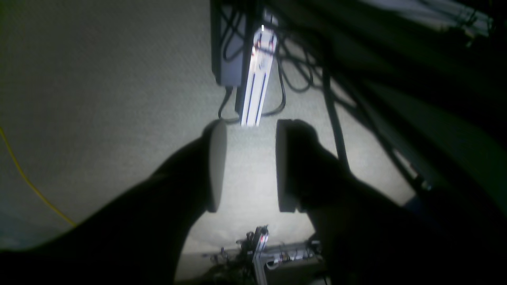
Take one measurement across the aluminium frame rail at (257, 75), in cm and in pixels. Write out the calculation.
Actual span: about 5.6 cm
Opposite edges: (248, 74), (268, 78)
Span in pixels = sqrt((268 - 248)^2 + (78 - 74)^2) = 20 px
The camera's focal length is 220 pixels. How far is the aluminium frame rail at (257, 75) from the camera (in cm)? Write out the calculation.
Distance from the camera = focal length * actual span / span in pixels = 220 * 5.6 / 20 = 61.6 cm
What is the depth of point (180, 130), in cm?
70.3
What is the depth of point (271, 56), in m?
0.540
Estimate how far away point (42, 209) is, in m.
0.888
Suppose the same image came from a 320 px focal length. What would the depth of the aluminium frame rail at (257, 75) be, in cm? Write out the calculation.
Distance from the camera = focal length * actual span / span in pixels = 320 * 5.6 / 20 = 89.6 cm
